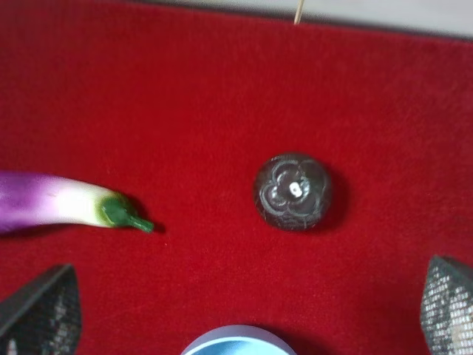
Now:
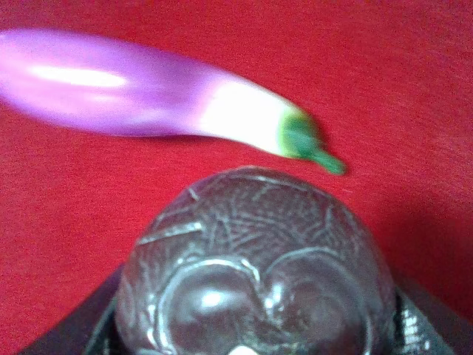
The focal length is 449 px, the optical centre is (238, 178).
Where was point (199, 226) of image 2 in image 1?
out of view
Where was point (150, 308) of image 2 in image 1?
out of view
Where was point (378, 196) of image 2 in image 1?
[189, 243]
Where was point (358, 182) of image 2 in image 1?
[172, 236]
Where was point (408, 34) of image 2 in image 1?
[179, 130]
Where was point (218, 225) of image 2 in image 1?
out of view
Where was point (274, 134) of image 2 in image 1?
[93, 212]
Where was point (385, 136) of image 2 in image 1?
[183, 199]
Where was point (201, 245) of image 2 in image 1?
out of view
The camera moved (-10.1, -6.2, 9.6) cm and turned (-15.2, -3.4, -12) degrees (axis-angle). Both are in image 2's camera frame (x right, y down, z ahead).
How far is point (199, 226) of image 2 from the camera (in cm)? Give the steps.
Match in image 1: out of view, so can't triangulate
Depth ~ 8.3 cm
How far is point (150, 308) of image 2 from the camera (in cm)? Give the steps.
Match in image 1: out of view, so can't triangulate
Depth ~ 7.9 cm
